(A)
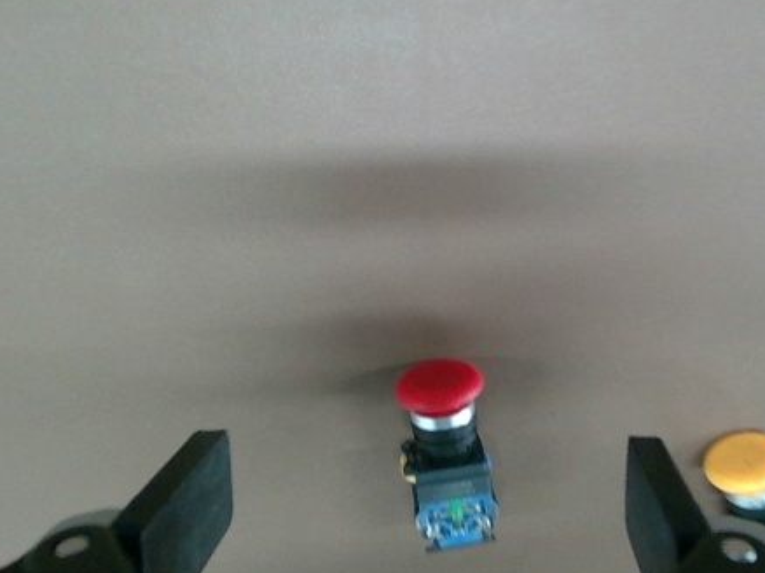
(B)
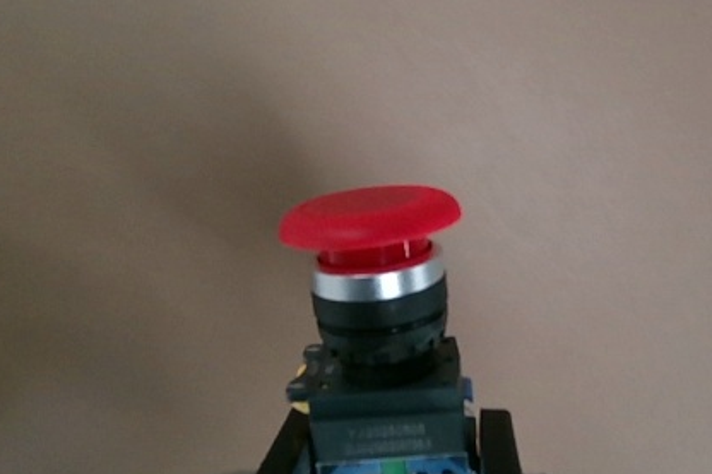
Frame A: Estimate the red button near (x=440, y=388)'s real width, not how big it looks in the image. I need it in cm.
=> 3.9 cm
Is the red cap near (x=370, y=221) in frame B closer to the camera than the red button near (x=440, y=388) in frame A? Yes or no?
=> yes
